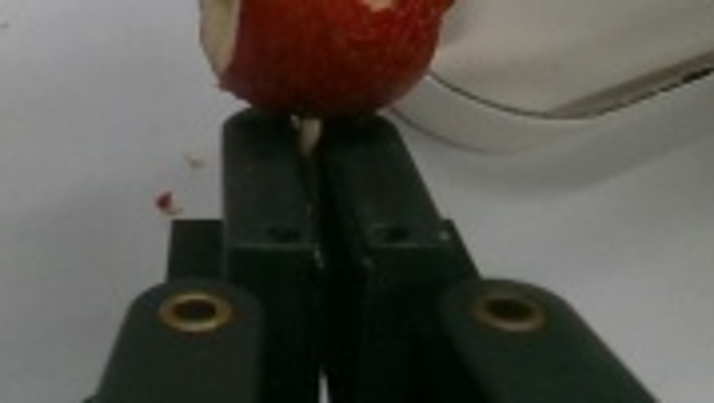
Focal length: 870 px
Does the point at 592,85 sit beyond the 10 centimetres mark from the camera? Yes
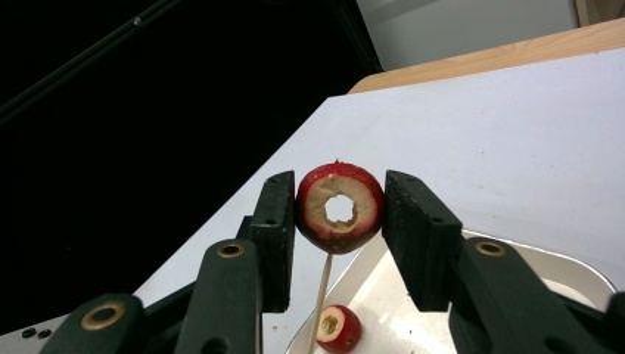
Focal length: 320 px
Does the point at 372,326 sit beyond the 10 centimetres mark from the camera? Yes
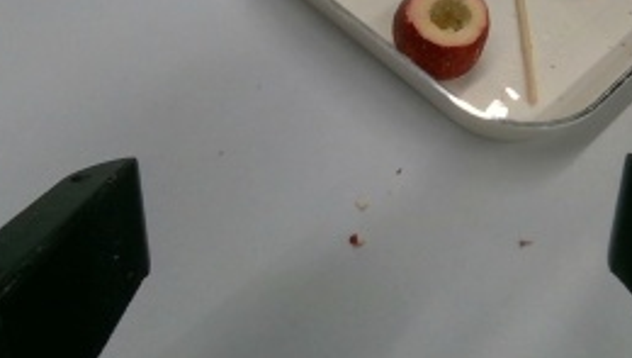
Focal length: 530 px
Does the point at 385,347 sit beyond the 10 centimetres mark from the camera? Yes
